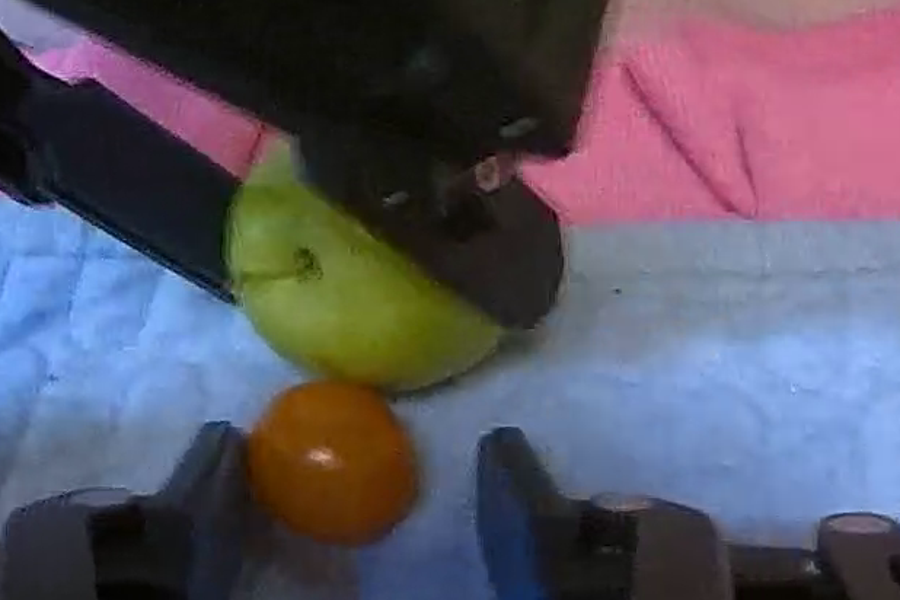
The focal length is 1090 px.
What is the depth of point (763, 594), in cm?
8.5
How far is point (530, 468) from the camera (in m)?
0.116
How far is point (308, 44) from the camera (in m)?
0.089
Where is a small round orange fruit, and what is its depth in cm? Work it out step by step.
Pixel: (335, 462)
Opposite edges: (281, 393), (383, 537)
Span in pixels = √((383 - 281)² + (537 - 393)²) = 176 px
True span ≈ 2.6 cm
Distance = focal length × true span / span in pixels = 1090 × 2.6 / 176 = 16.1 cm
